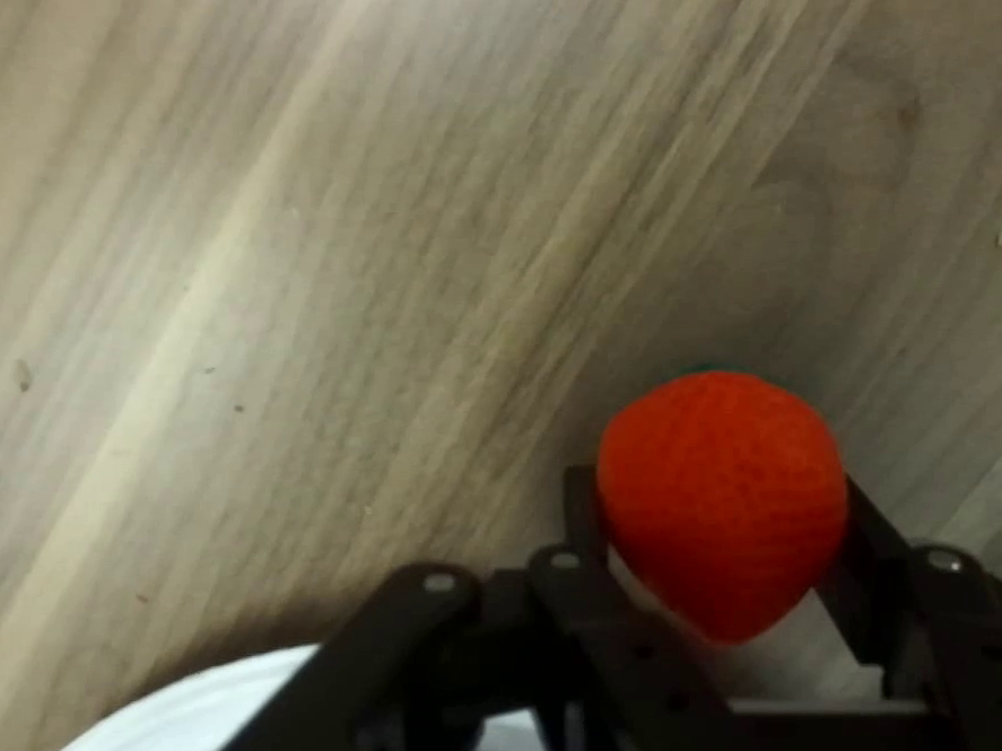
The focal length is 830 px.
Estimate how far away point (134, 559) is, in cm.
17.3
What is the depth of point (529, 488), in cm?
17.2
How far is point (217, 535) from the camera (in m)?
0.17
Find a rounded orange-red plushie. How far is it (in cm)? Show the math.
Pixel: (720, 471)
Edge pixels: (634, 402), (815, 582)
Apparent size = √((815 - 634)² + (582 - 402)²) = 255 px
Physical size ≈ 4.5 cm
Depth = focal length × physical size / apparent size = 830 × 4.5 / 255 = 14.6 cm
